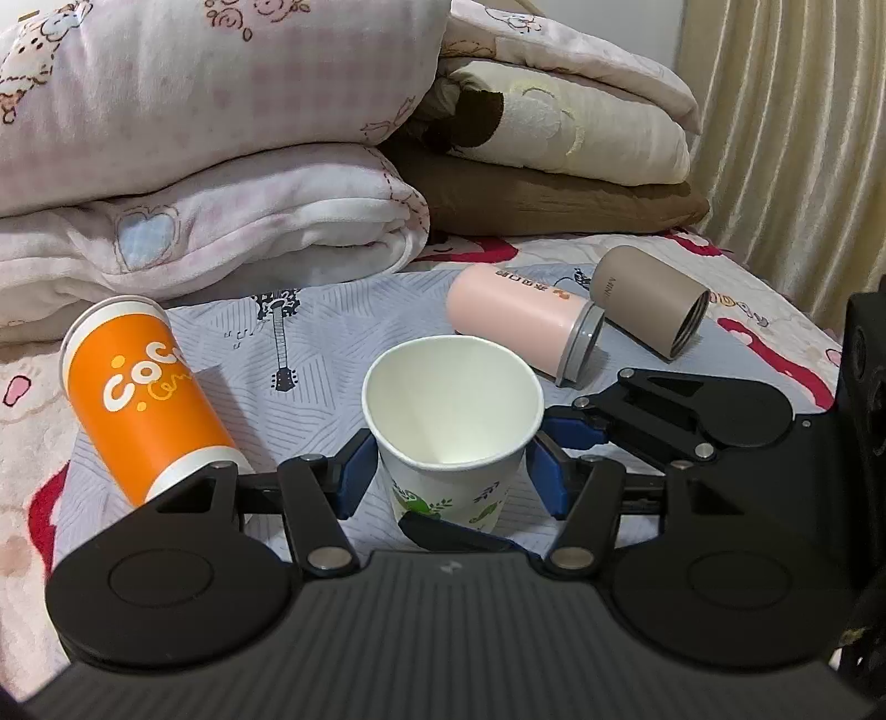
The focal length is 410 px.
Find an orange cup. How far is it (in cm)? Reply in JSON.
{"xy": [139, 403], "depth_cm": 14.5}
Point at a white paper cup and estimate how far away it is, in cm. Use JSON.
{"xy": [453, 409], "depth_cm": 16.4}
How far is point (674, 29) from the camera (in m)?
0.914
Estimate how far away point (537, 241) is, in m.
0.586
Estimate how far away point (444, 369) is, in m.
0.163
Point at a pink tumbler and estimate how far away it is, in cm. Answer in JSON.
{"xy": [552, 326], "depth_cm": 27.1}
